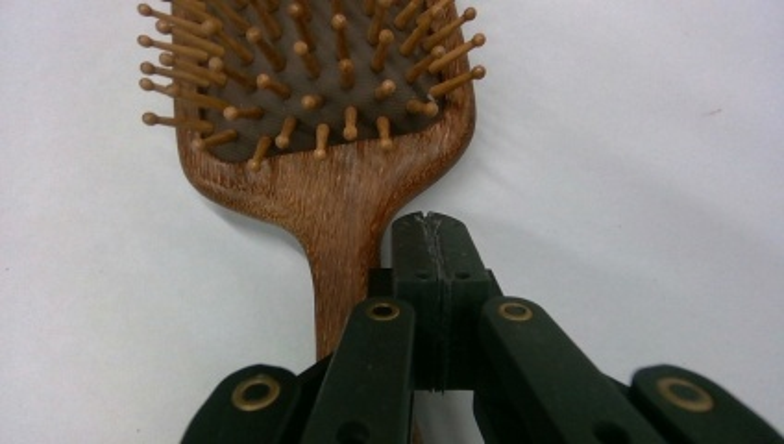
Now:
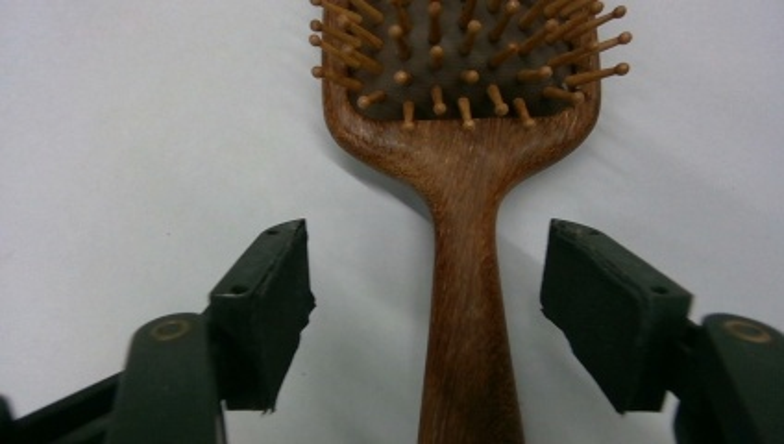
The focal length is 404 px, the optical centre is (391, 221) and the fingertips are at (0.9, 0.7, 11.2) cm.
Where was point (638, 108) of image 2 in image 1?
[521, 113]
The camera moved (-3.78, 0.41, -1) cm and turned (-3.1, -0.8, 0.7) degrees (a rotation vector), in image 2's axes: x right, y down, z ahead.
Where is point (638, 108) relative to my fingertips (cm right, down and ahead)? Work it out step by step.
Match in image 1: (521, 113)
Lens distortion: small
Without the rotation = (521, 113) rotated by (3.1, 0.8, -0.7) degrees = (528, 87)
Disparity in x = 528 - 638 = -110 px
Pixels from centre = 528 - 391 = 137 px
Depth = (focal length × move right - pixels from centre × move ahead) / disparity = (404 × (-3.78) - 137 × (-1)) / (-110) = (-1527.12 - (-137)) / (-110) = -1390.12 / (-110) = 12.6 cm
Right of the camera = (x - centre x) × depth / focal length = (638 - 391) × 12.6 / 404 = 7.7 cm
Down from the camera = (y - centre y) × depth / focal length = (108 - 221) × 12.6 / 404 = -3.5 cm
From the fingertips = (right, down, depth) - fingertips = (7.7, -3.5, 12.6) - (0.9, 0.7, 11.2) = (6.8, -4.2, 1.4) cm
Would the fingertips close on that exact spot? no
